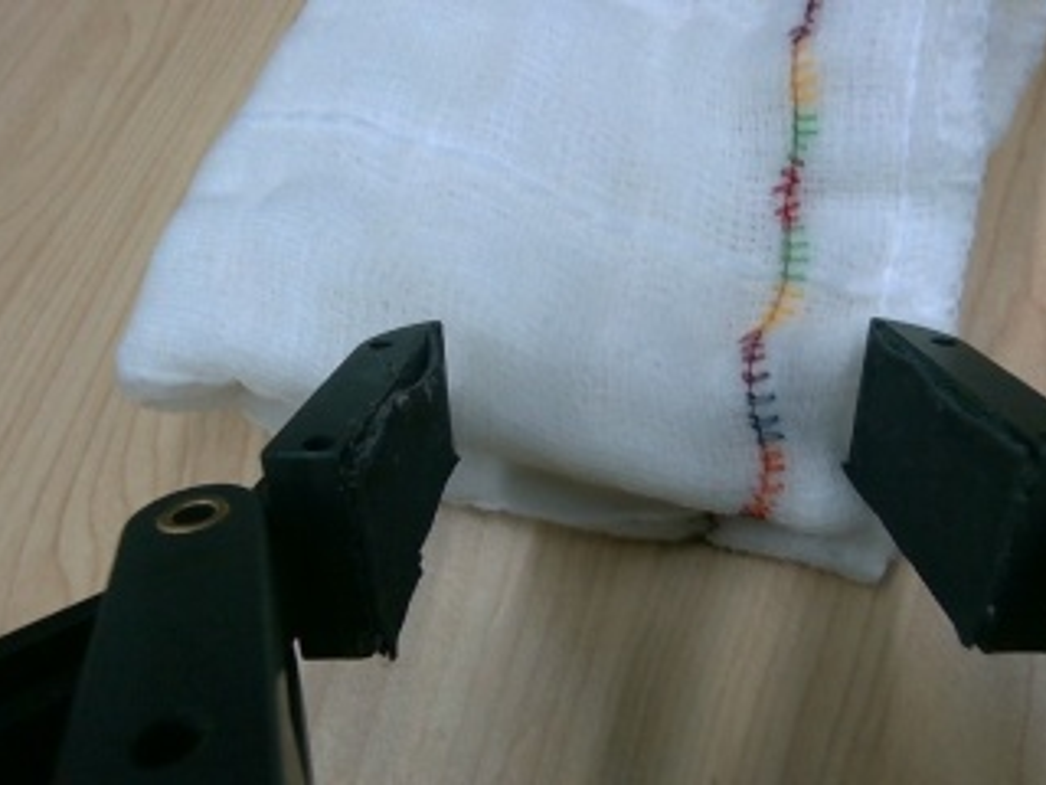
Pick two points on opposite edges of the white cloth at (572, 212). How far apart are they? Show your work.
Physical size ≈ 12.2 cm
Opposite edges: (220, 140), (956, 292)
Apparent size = √((956 − 220)² + (292 − 140)²) = 752 px
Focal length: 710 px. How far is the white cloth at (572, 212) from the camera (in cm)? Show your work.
Depth = focal length × physical size ÷ apparent size = 710 × 12.2 ÷ 752 = 11.5 cm
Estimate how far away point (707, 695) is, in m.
0.107
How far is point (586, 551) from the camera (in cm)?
11.8
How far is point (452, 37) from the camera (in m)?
0.123
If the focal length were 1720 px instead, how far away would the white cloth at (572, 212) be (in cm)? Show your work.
Depth = focal length × physical size ÷ apparent size = 1720 × 12.2 ÷ 752 = 27.9 cm
